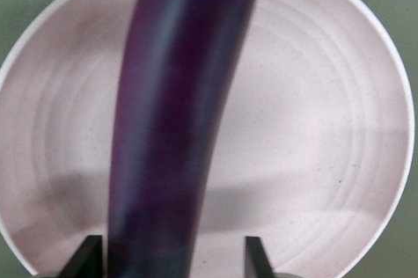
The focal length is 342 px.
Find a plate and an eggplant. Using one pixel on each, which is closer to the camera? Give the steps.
Plate: pixel (325, 110), depth: about 16.9 cm
Eggplant: pixel (176, 128), depth: about 11.9 cm
Depths: 11.9 < 16.9
Answer: eggplant
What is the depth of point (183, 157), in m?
0.124
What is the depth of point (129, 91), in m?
0.118
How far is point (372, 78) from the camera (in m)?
0.156
